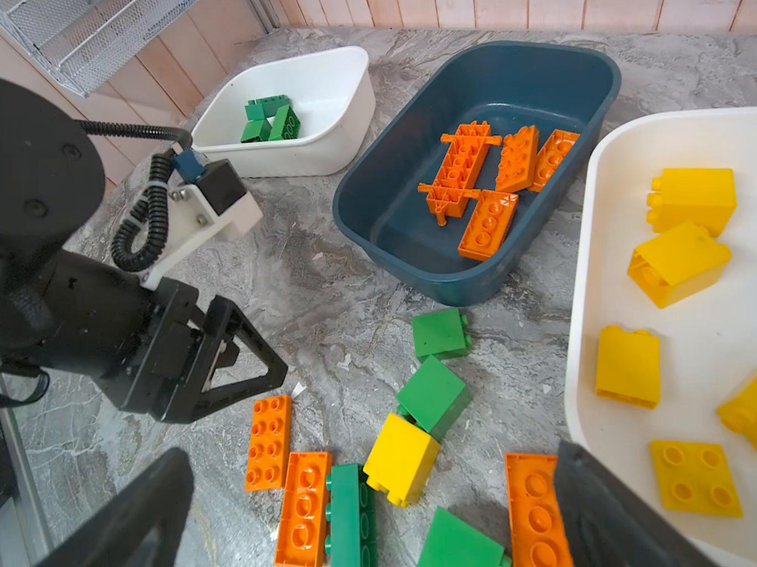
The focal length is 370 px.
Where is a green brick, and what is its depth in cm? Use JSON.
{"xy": [434, 398], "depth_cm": 24.8}
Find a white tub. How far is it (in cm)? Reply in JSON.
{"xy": [326, 83], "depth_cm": 52.4}
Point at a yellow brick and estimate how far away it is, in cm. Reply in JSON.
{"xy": [404, 453], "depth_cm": 23.6}
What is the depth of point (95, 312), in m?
0.189
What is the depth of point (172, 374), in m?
0.197
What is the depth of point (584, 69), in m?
0.322
